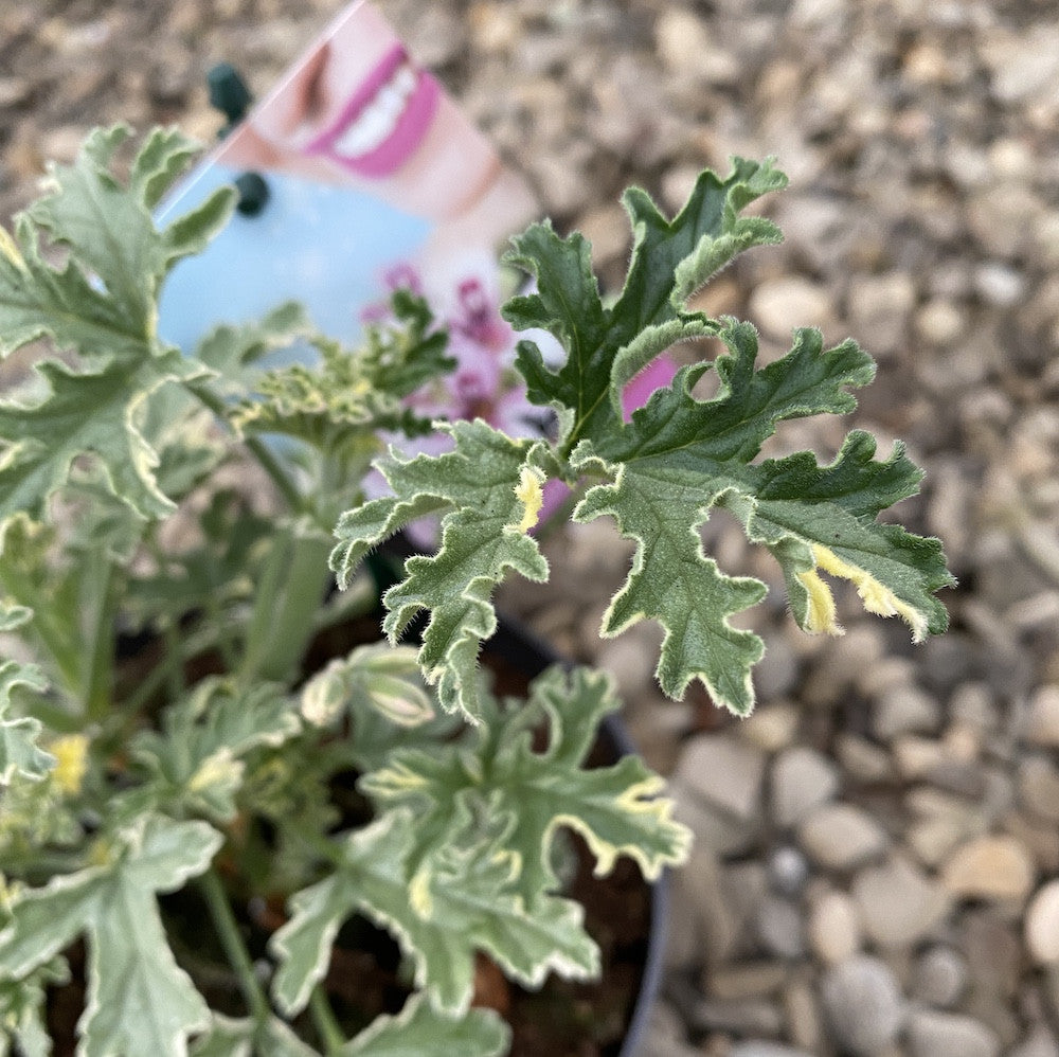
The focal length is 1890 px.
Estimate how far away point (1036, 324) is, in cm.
37.2
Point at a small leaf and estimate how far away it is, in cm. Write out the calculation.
Position in the image: (537, 786)
Endpoints: (369, 773), (670, 802)
Apparent span = √((670 − 369)² + (802 − 773)²) = 302 px
Actual span ≈ 3.8 cm
Distance = focal length × actual span / apparent span = 1890 × 3.8 / 302 = 23.8 cm
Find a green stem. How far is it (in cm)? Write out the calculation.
Position in the image: (286, 606)
Endpoints: (263, 678), (311, 527)
Apparent span = √((311 − 263)² + (678 − 527)²) = 158 px
Actual span ≈ 2.1 cm
Distance = focal length × actual span / apparent span = 1890 × 2.1 / 158 = 25.1 cm
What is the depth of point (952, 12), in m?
0.413
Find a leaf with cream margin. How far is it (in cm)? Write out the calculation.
Position in the image: (763, 499)
Endpoints: (604, 616), (899, 451)
Apparent span = √((899 − 604)² + (616 − 451)²) = 338 px
Actual span ≈ 3.4 cm
Distance = focal length × actual span / apparent span = 1890 × 3.4 / 338 = 19.0 cm
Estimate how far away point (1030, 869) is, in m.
0.321
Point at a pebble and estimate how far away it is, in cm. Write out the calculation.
Position in the image: (899, 902)
Endpoints: (854, 880), (939, 923)
Apparent span = √((939 − 854)² + (923 − 880)²) = 95 px
Actual span ≈ 1.6 cm
Distance = focal length × actual span / apparent span = 1890 × 1.6 / 95 = 31.8 cm
